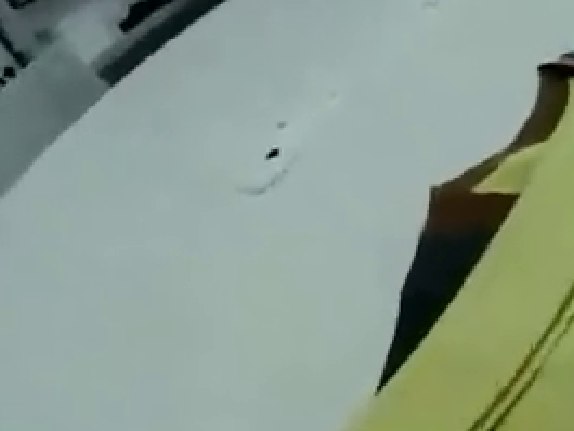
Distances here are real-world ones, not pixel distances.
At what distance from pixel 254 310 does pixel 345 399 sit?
69mm

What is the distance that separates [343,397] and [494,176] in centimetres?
11.5

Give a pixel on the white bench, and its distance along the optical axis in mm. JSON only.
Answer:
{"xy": [139, 304], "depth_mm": 258}

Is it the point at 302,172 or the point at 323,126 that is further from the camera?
the point at 323,126

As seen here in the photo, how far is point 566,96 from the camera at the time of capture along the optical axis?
203 mm

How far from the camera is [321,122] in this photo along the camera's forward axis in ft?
0.998

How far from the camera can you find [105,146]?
1.747 ft

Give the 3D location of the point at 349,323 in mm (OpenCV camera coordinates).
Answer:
(25, 43, 179)

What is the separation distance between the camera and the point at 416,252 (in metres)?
0.184

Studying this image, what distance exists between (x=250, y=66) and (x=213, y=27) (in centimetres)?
31.4

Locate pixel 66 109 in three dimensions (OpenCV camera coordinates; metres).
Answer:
(-0.471, -0.241, 0.892)

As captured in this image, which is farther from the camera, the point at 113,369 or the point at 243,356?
the point at 113,369

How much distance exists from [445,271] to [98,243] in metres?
0.274

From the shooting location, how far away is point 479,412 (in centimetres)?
11.3

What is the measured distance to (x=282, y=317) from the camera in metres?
0.198

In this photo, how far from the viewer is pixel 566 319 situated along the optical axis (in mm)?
122

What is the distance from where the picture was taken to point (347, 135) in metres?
0.279

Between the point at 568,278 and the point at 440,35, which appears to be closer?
the point at 568,278
